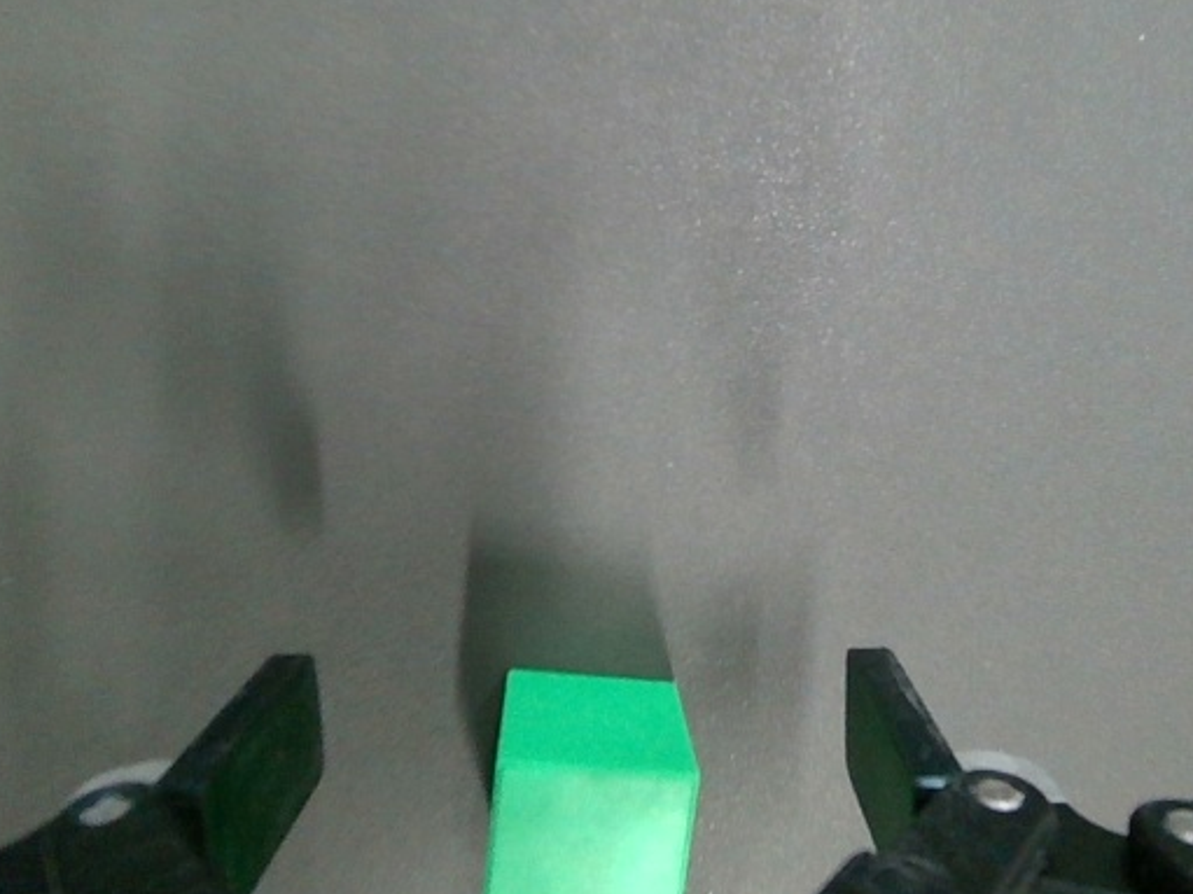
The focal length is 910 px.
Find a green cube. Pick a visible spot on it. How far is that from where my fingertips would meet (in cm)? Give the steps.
Where the fingertips would meet: at (585, 711), depth ≈ 16.4 cm
Green cube: at (596, 762), depth ≈ 15.4 cm
Ahead = object depth - fingertip depth = 15.4 - 16.4 = -1.0 cm
Right of the fingertips ≈ 0.3 cm
Down from the fingertips ≈ 0.5 cm
Distance = √(ahead² + right² + down²) = √((-1.0)² + 0.3² + 0.5²) = 1.2 cm
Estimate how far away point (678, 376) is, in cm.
17.8
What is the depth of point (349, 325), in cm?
17.1
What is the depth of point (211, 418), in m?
0.170
